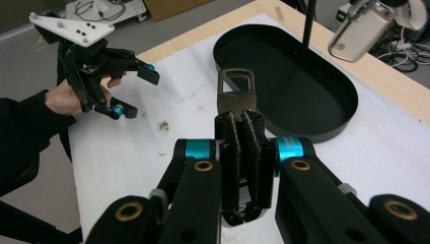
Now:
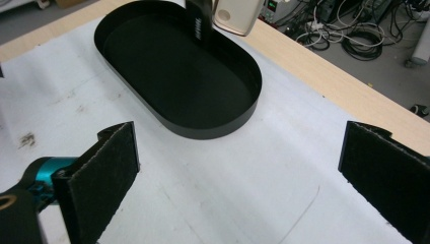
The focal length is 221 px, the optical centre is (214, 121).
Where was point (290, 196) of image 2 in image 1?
hidden
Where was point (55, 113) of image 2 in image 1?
[181, 108]
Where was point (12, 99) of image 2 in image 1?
[151, 95]
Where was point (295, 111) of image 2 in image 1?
[388, 130]
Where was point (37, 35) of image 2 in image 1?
[162, 48]
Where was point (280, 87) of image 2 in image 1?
[373, 108]
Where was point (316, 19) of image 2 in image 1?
[404, 39]
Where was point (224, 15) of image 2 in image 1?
[339, 47]
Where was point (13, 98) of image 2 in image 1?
[152, 94]
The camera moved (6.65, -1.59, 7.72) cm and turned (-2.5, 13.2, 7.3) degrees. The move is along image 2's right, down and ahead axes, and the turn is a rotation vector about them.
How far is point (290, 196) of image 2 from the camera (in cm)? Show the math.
In image 1: hidden, so can't triangulate
Estimated depth: about 24.0 cm
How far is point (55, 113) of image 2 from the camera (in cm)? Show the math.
In image 1: (181, 108)
Lens distortion: small
With the camera's turn undone = (181, 108) rotated by (2.5, -13.2, -7.3) degrees = (124, 105)
Parallax in x = 124 - 55 = 69 px
Pixels from centre = 124 - 214 = -90 px
Depth = (focal length * move right - pixels from centre * move ahead) / parallax = (221 * 6.65 - (-90) * 7.72) / 69 = (1469.65 - (-694.8)) / 69 = 2164.45 / 69 = 31.4 cm
